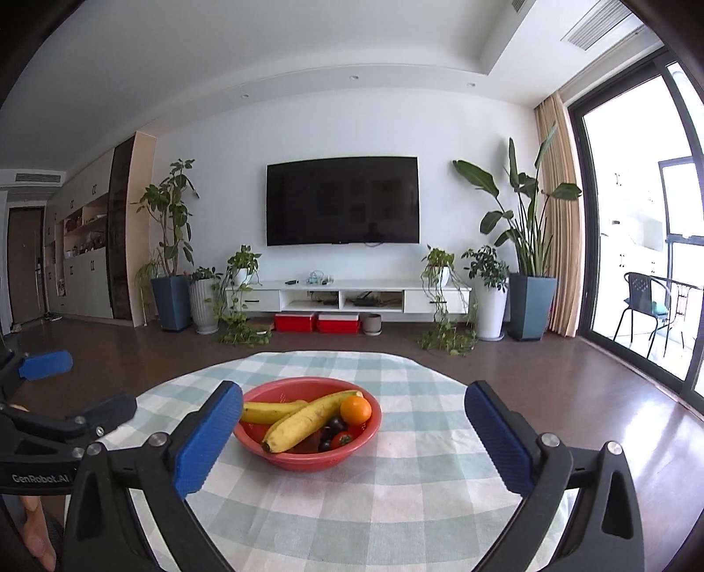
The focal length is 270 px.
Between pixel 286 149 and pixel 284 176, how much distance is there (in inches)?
11.56

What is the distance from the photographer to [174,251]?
2099 mm

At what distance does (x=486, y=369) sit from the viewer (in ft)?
5.01

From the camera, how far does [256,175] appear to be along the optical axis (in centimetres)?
218.8

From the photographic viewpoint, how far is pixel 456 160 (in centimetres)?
202.5

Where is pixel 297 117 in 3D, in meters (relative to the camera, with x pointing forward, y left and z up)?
(2.063, 0.522, 1.779)

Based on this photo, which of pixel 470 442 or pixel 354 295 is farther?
pixel 354 295

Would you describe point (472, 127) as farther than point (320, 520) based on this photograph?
Yes

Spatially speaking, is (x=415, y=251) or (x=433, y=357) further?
(x=415, y=251)

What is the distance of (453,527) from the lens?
181 mm

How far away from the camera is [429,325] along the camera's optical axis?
237.2 cm

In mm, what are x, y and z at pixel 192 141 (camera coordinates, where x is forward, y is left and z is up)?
(2158, 1760, 1793)

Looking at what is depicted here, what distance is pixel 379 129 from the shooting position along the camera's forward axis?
203.7 centimetres

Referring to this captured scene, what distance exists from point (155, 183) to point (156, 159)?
33.4 centimetres

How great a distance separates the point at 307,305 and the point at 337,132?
1.59 meters

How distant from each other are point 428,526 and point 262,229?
2.44 metres

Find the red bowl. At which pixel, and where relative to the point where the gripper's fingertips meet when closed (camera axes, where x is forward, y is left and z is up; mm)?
(307,458), offset (101, 45, -113)

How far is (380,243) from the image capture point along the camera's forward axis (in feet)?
7.36
